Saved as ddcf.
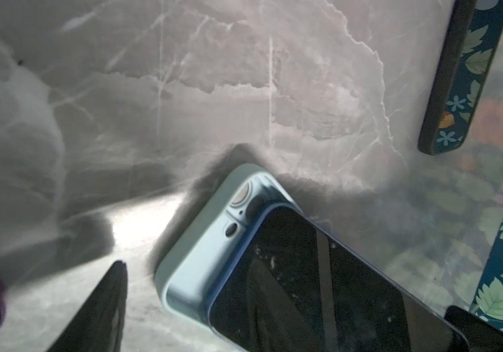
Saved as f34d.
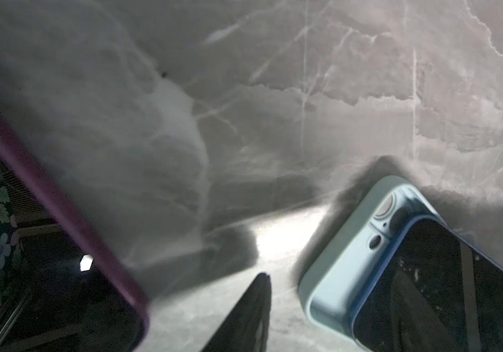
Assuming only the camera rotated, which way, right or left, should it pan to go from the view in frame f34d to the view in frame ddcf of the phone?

Right

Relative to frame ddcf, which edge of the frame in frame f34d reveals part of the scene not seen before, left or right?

Left

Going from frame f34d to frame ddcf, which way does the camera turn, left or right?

Right

